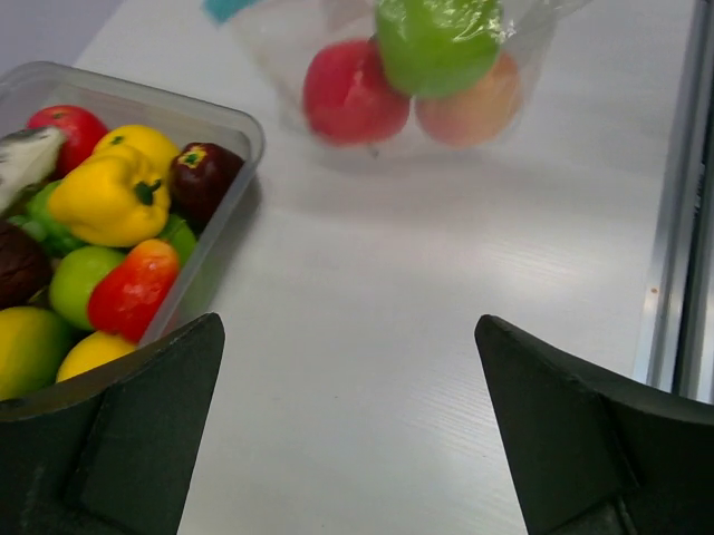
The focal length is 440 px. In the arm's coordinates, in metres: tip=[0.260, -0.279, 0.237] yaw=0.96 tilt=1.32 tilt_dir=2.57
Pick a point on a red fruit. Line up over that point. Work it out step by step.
Red fruit: pixel (355, 93)
Spot straight below the gripper: (391, 414)
Error right in the picture ≈ -0.012 m
Error up in the picture ≈ 0.194 m
Picture right, in the arm's axes = (cos(yaw), sin(yaw)) = (cos(0.96), sin(0.96)) = (0.574, 0.819)
Picture up, in the arm's axes = (-sin(yaw), cos(yaw)) = (-0.819, 0.574)
Move = error right × picture right + error up × picture up = -0.012 × (0.574, 0.819) + 0.194 × (-0.819, 0.574) = (-0.166, 0.102) m
New position = tip + move = (0.260, -0.279) + (-0.166, 0.102) = (0.094, -0.177) m
Length of the move = √((-0.166)² + 0.102²) = 0.195 m
Lined up already (within 0.02 m)? 0.195 ≥ 0.02, so no
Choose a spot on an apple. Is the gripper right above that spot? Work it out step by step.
Apple: pixel (437, 44)
Spot straight below the gripper: (391, 414)
Error right in the picture ≈ 0.042 m
Error up in the picture ≈ 0.184 m
Picture right, in the arm's axes = (cos(yaw), sin(yaw)) = (cos(0.96), sin(0.96)) = (0.574, 0.819)
Picture up, in the arm's axes = (-sin(yaw), cos(yaw)) = (-0.819, 0.574)
Move = error right × picture right + error up × picture up = 0.042 × (0.574, 0.819) + 0.184 × (-0.819, 0.574) = (-0.127, 0.140) m
New position = tip + move = (0.260, -0.279) + (-0.127, 0.140) = (0.133, -0.139) m
Length of the move = √((-0.127)² + 0.140²) = 0.189 m
Lined up (within 0.02 m)? 0.189 ≥ 0.02, so no
